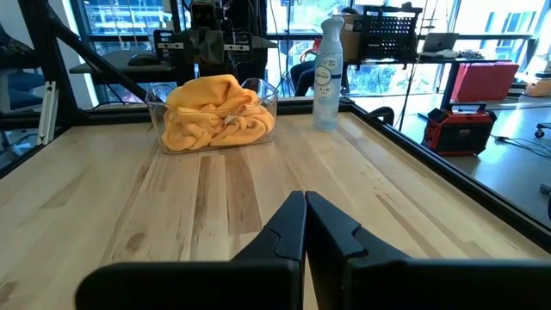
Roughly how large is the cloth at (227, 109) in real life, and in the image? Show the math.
Actual span ≈ 18.1 cm
Edges: (164, 117), (263, 106)
Span in pixels = sqrt((263 - 164)^2 + (117 - 106)^2) = 100 px
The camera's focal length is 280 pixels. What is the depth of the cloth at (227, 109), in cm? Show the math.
Distance = focal length * actual span / span in pixels = 280 * 18.1 / 100 = 50.7 cm
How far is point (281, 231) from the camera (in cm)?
7.2
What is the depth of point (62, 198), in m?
0.407
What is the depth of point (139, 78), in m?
1.101
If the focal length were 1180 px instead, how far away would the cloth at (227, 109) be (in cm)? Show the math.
Distance = focal length * actual span / span in pixels = 1180 * 18.1 / 100 = 213.6 cm
